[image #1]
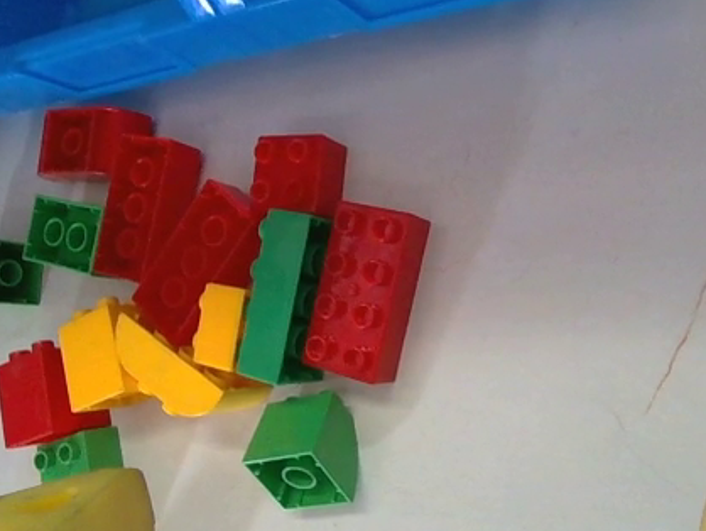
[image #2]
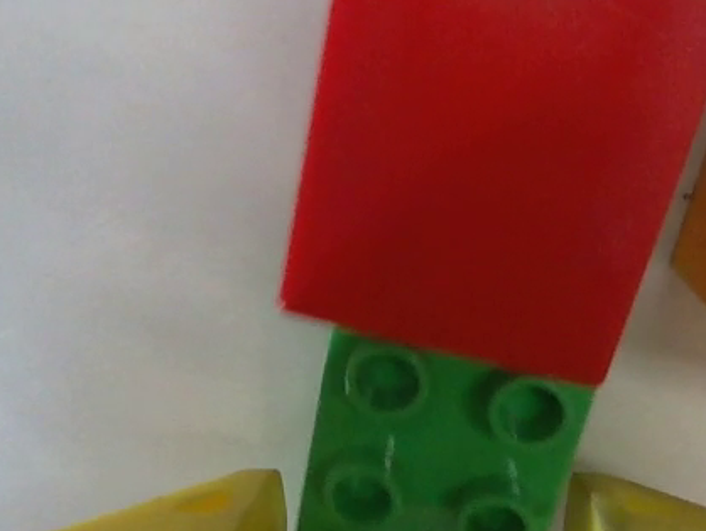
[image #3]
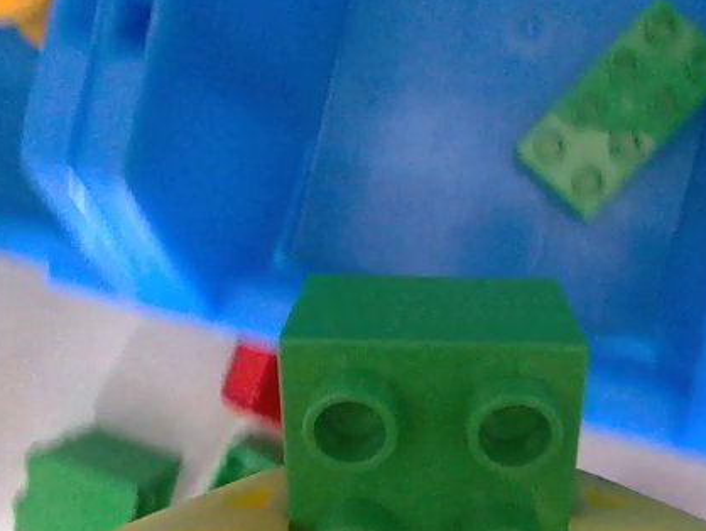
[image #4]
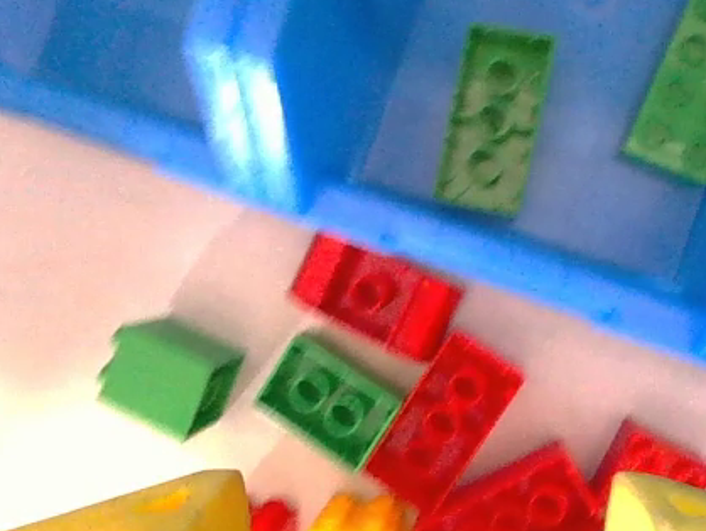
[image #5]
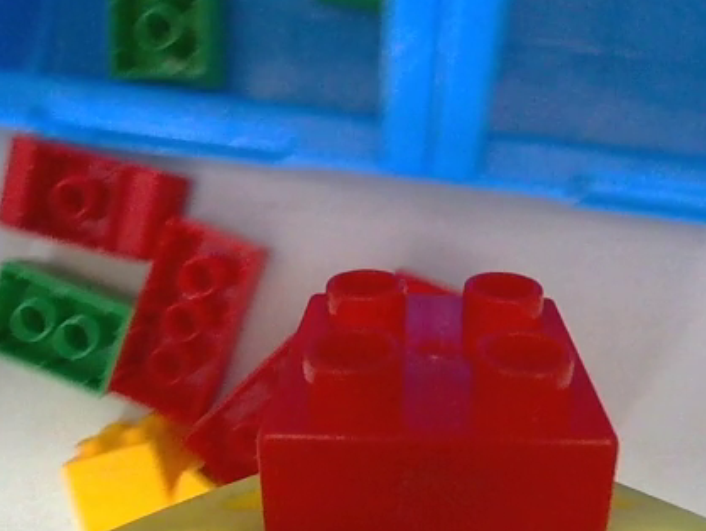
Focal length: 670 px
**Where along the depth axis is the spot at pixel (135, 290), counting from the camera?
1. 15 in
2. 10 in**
2

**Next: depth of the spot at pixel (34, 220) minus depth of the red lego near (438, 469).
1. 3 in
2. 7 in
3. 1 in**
2

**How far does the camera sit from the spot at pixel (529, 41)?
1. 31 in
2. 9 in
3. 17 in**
2

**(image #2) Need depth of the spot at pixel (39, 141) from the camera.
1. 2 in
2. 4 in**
2

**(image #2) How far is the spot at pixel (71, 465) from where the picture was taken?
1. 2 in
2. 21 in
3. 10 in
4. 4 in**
4

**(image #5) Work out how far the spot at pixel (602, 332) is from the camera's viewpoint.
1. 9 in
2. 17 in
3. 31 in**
1

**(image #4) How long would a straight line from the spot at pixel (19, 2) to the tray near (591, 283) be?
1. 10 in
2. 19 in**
1

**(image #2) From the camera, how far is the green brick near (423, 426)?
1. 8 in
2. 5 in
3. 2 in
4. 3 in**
4

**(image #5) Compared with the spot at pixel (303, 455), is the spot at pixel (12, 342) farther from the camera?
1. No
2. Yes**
2

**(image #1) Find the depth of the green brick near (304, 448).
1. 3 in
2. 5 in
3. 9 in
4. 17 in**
3

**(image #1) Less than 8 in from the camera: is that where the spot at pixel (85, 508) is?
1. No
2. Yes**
2

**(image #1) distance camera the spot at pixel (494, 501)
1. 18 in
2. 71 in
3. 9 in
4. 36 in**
3

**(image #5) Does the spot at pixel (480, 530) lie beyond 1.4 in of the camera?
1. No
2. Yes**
2

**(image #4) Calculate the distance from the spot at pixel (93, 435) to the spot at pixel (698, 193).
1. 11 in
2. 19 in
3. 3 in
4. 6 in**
1

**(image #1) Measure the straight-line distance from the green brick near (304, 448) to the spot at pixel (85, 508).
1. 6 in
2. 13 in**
1

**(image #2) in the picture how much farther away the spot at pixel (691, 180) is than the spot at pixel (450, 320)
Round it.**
1 in

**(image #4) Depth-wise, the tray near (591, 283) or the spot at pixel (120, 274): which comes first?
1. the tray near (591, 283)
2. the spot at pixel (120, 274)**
1

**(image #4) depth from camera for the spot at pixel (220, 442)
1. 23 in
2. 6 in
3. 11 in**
3

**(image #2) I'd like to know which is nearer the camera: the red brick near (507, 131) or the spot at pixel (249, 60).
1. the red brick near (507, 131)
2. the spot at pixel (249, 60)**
1

